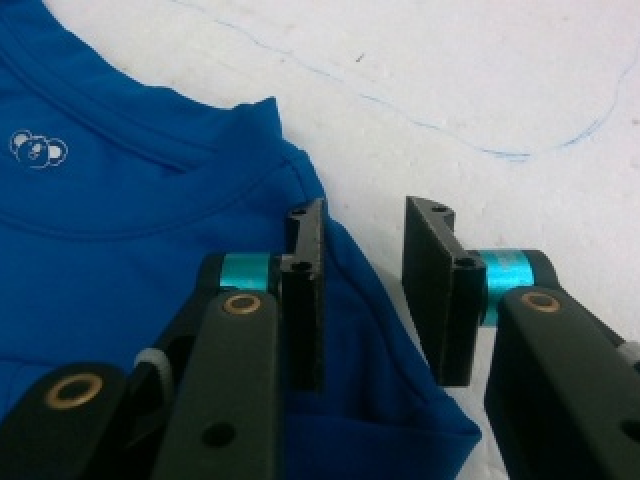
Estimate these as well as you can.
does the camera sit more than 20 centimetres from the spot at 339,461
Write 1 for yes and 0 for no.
0

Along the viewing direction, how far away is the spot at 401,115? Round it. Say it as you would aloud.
Thirteen centimetres

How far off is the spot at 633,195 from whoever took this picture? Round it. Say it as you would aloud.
Twelve centimetres

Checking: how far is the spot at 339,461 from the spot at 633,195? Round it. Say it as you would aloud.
Eleven centimetres

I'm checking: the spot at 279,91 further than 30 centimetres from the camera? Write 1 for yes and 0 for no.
0

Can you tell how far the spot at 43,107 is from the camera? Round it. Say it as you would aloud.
Fourteen centimetres

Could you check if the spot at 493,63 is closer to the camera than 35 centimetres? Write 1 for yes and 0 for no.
1

